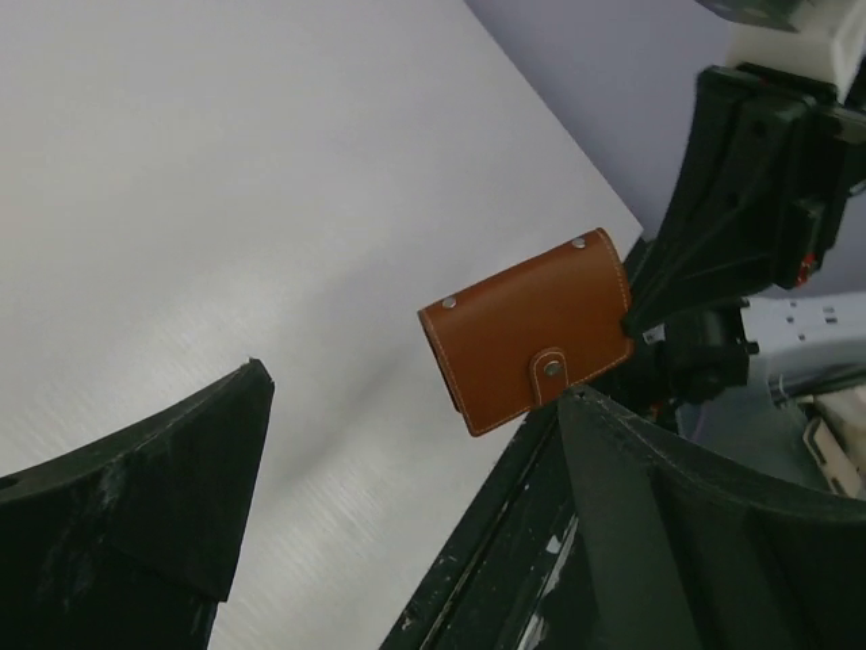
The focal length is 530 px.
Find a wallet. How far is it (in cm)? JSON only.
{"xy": [531, 332], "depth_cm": 26.7}
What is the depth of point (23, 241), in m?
0.323
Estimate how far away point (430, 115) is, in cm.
59.0
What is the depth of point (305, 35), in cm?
52.6
